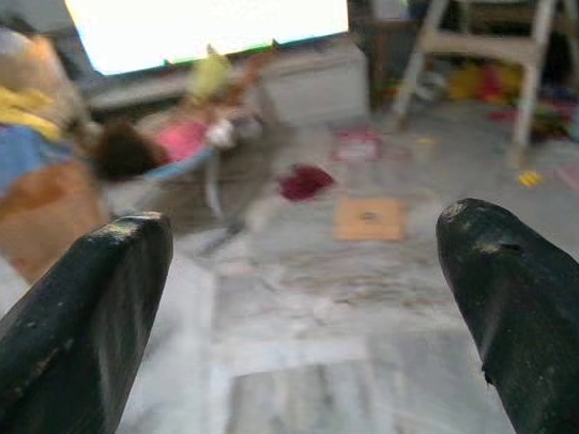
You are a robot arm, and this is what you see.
Compared with the spot at (x=305, y=312), is the spot at (x=131, y=355) closer to the camera? Return JSON. -> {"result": true}
Check which of the spot at (x=333, y=418) and the spot at (x=141, y=344) is farther from the camera. Return JSON. -> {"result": "spot at (x=333, y=418)"}
how far away is the spot at (x=92, y=294) from the camera in this shot
Answer in m. Return JSON. -> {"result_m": 0.064}
how far apart the spot at (x=131, y=355) and the spot at (x=216, y=365)
Answer in m. Return JSON. -> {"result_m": 1.004}
At what distance from the camera does the spot at (x=216, y=365) appear? Answer in m. Return JSON. -> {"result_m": 1.020}
Could you check if the spot at (x=414, y=319) is closer to the camera than 0.4 meters? Return JSON. -> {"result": false}
